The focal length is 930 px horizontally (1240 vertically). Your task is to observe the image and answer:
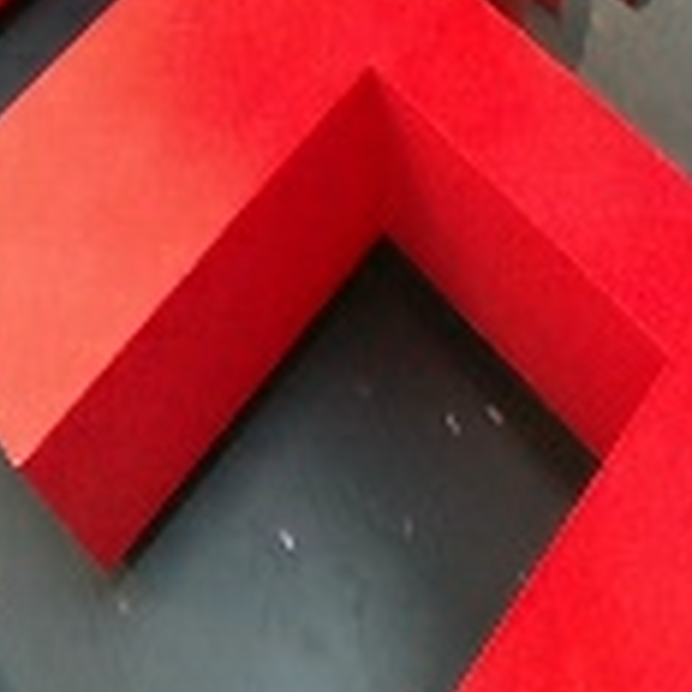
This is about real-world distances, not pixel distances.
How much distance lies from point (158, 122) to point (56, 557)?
0.048m

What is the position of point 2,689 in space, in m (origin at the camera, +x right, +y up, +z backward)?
(-0.045, -0.033, -0.129)

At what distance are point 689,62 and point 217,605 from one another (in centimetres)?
9.9

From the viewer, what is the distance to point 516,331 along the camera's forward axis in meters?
0.134

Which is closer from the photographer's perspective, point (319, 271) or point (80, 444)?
point (80, 444)

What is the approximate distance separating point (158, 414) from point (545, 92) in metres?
0.061

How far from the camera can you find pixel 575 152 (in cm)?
11.6

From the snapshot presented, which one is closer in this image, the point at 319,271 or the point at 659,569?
the point at 659,569

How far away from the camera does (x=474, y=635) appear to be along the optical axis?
126 millimetres

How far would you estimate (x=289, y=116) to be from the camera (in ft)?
0.399

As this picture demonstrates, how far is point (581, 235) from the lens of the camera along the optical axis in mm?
112

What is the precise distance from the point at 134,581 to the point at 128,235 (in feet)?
0.122

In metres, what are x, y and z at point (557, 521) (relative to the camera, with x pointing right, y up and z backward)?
(0.029, -0.018, -0.129)

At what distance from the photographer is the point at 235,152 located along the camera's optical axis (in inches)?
4.74

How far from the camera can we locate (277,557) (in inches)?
5.16

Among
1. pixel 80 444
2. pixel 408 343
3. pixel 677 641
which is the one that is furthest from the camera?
pixel 408 343

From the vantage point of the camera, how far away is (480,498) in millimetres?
131

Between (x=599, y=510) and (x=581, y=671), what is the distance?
0.013m

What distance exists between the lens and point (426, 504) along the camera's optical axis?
0.432ft

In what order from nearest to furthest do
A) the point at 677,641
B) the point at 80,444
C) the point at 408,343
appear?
the point at 677,641
the point at 80,444
the point at 408,343

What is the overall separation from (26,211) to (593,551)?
2.99 inches

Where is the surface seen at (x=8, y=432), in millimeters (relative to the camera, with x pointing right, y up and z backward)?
(-39, -7, -111)

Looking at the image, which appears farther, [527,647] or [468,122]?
[468,122]
